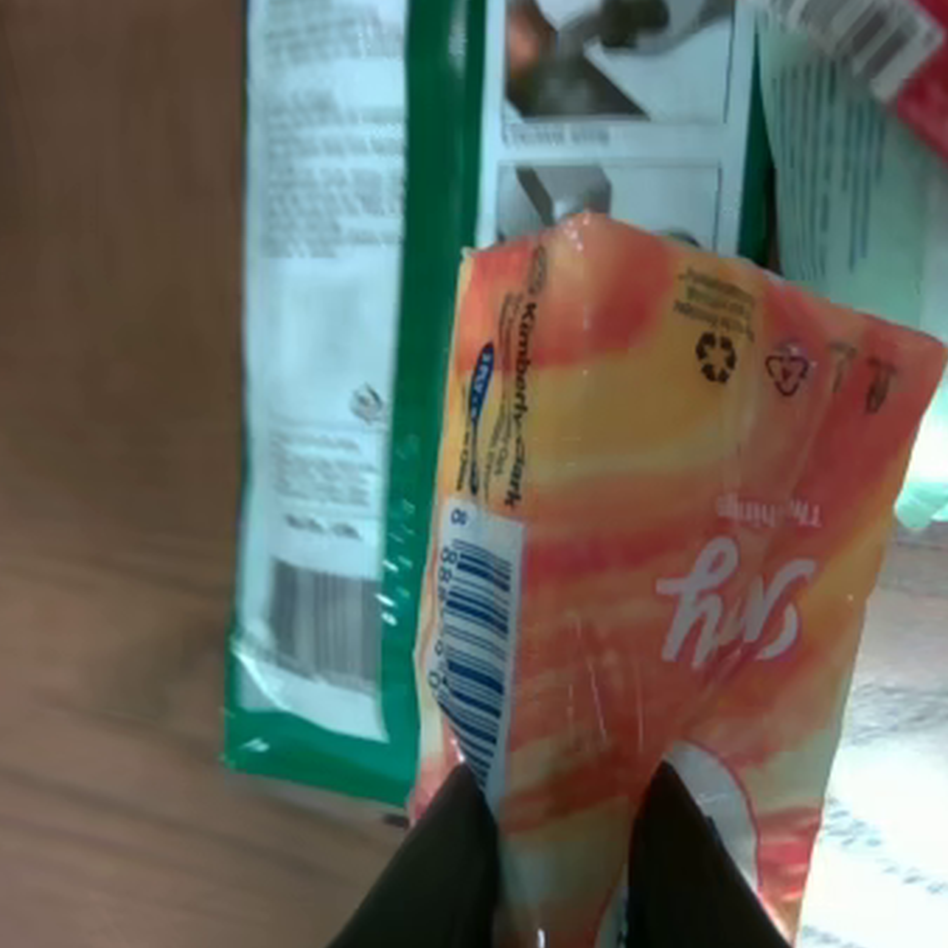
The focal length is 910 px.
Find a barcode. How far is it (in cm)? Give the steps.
Position in the image: (323, 604)
Edge pixels: (322, 681), (326, 574)
Size in pixels = √((326 - 322)² + (681 - 574)²) = 107 px
Actual size ≈ 2.9 cm
Depth = focal length · actual size / size in pixels = 910 · 2.9 / 107 = 24.7 cm
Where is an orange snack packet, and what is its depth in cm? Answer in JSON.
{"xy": [685, 408], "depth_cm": 7.5}
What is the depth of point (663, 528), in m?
0.077
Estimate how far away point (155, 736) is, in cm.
29.1
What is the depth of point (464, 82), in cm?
20.6
